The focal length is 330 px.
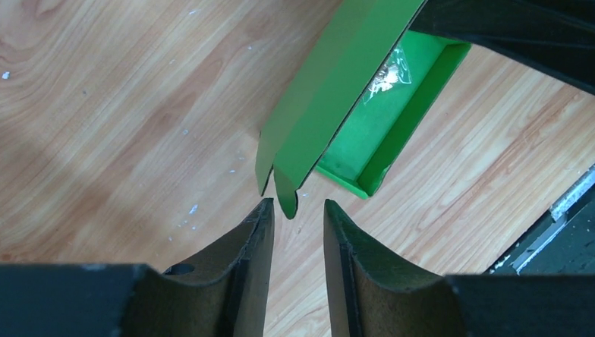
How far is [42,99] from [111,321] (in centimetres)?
22.9

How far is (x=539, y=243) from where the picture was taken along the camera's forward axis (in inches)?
10.68

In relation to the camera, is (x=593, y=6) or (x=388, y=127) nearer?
(x=593, y=6)

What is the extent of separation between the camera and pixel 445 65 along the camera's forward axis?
220 millimetres

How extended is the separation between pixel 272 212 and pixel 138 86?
0.14m

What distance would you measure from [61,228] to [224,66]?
0.502 feet

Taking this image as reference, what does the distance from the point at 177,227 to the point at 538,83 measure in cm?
28.7

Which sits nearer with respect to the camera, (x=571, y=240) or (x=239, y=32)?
(x=239, y=32)

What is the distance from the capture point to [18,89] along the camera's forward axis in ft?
0.65

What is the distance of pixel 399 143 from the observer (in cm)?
22.5

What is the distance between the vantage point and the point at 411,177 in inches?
9.67

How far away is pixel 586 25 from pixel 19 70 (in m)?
0.27

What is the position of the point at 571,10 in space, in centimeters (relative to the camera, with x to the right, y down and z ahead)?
(7.3, -4.2, 8.5)

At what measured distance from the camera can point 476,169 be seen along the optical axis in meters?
0.25

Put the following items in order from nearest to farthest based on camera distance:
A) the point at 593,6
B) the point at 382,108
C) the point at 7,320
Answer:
the point at 7,320, the point at 593,6, the point at 382,108

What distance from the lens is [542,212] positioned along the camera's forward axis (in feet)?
0.88

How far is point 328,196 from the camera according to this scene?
240mm

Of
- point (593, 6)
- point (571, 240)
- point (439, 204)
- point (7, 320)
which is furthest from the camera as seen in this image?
point (571, 240)

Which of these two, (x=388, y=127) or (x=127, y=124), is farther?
(x=388, y=127)

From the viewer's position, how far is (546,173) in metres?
0.26

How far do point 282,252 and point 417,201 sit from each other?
11.0 centimetres

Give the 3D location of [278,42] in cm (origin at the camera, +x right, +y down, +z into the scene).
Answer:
(-1.2, -8.2, 21.4)

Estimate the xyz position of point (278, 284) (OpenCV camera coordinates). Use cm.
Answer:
(-1.5, 8.8, 24.9)
